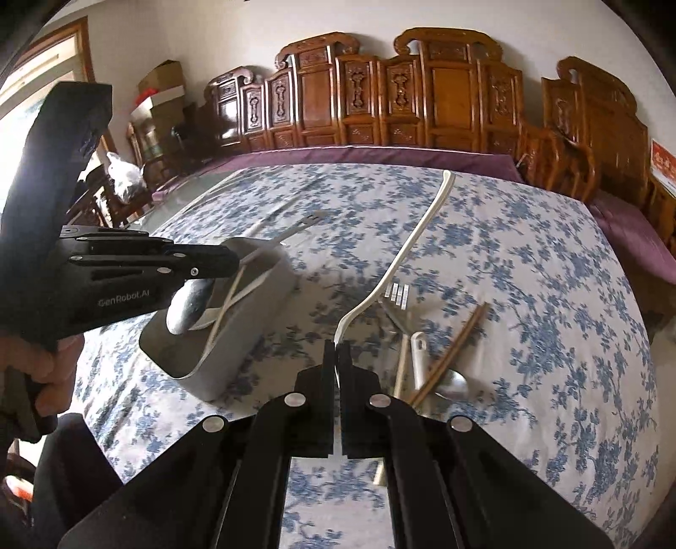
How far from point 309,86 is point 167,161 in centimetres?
112.7

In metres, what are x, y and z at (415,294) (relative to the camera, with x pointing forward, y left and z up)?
(0.300, -0.094, -0.012)

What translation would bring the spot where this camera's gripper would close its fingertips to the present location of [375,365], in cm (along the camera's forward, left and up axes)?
(11.5, -3.7, -4.3)

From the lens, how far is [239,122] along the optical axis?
1.422m

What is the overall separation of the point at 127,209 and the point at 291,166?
1.491 meters

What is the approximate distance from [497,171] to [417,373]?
93.1cm

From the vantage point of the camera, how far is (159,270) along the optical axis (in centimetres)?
9.9

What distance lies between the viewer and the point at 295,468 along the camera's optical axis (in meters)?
0.181

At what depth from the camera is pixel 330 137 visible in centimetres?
124.5

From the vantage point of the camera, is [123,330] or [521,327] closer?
[521,327]

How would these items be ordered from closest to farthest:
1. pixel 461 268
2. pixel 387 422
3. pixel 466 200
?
pixel 387 422
pixel 461 268
pixel 466 200

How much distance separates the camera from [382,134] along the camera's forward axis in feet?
3.680

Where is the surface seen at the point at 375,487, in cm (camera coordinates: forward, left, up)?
(16.1, -3.1, -16.3)

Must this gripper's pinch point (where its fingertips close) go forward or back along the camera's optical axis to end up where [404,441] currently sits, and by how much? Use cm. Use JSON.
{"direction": "back", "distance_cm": 6.8}

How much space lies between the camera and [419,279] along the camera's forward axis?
0.317 meters

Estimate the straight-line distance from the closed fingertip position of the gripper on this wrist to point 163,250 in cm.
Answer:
12.5

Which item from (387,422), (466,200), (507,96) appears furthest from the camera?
(507,96)

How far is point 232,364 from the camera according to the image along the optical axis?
24.8 cm

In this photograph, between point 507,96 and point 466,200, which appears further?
point 507,96

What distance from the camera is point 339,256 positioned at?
374mm

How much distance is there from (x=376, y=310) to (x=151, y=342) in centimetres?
27.9

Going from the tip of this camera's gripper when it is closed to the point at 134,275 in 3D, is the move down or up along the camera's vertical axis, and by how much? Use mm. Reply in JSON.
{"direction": "up", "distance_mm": 41}

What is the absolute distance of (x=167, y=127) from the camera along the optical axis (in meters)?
1.375

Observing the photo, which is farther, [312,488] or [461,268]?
[461,268]

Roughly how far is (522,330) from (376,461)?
0.209 m

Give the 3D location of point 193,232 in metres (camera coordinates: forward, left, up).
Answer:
(0.525, 0.328, 0.122)

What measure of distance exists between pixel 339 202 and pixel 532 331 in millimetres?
404
